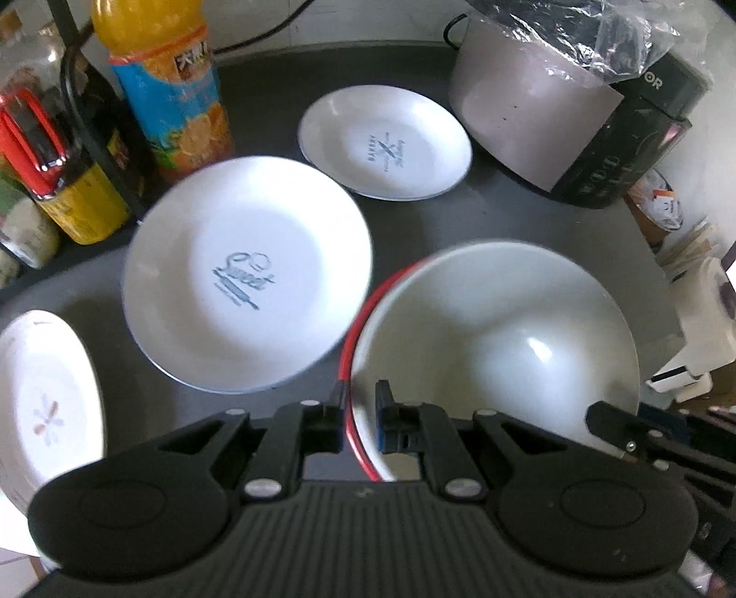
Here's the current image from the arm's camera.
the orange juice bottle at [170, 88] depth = 7.2 inches
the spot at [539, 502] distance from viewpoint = 2.0 inches
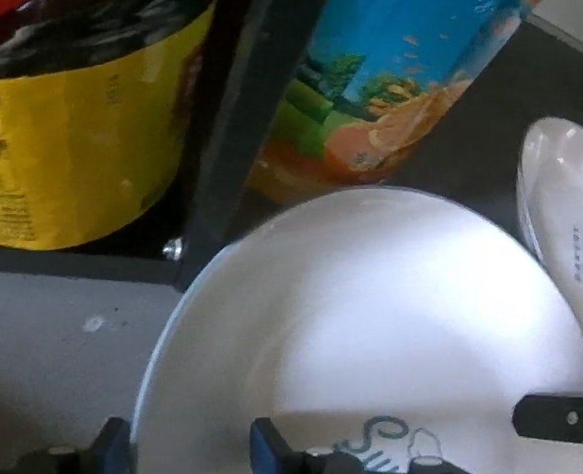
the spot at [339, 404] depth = 6.8 inches
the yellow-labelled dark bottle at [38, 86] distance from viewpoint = 3.5 inches
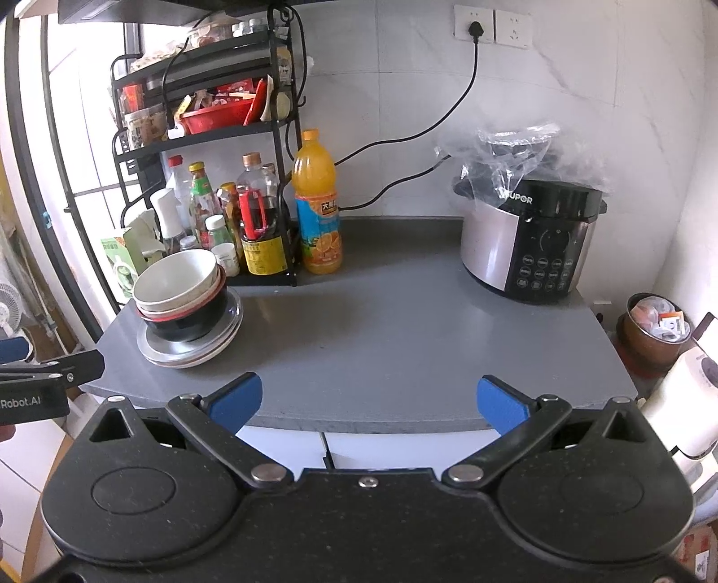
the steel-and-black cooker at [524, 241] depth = 19.4 inches
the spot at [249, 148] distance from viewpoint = 27.2 inches
